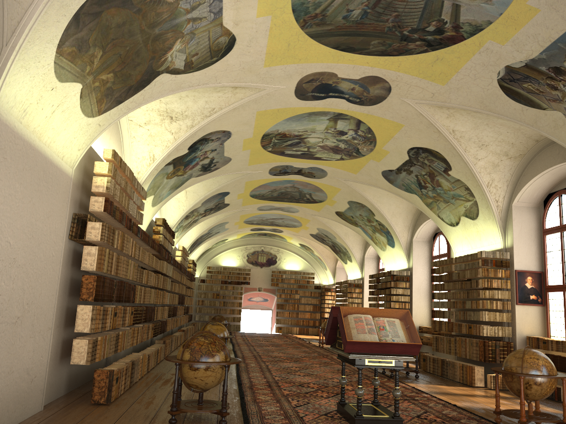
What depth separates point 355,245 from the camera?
2972 centimetres

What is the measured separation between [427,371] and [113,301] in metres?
11.3

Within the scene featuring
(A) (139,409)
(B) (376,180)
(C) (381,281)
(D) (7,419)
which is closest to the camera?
(D) (7,419)

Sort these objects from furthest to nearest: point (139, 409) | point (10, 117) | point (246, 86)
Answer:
point (246, 86) → point (139, 409) → point (10, 117)

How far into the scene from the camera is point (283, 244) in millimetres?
39581

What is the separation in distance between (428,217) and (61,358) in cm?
1560

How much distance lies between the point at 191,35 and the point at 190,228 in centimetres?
1706

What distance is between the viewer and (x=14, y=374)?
23.1 feet

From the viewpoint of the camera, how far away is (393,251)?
931 inches

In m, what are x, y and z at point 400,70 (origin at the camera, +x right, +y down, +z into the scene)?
(2.71, -3.49, 11.32)

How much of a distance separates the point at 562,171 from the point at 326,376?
8.57 metres

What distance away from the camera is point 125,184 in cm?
1084

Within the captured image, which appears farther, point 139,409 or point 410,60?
point 410,60

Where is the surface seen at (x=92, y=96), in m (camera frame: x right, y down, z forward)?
(-3.18, -2.09, 8.17)

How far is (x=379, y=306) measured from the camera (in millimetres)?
23552

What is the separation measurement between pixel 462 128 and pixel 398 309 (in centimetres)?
672

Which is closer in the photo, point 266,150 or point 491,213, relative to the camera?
point 491,213

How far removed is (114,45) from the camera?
7603mm

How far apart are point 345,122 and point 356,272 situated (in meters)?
17.7

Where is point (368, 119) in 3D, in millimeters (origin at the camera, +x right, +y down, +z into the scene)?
(2492, -2968, 14208)

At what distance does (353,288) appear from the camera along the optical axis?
29505 mm

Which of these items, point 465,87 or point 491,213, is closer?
point 465,87

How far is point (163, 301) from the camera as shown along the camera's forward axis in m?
18.7
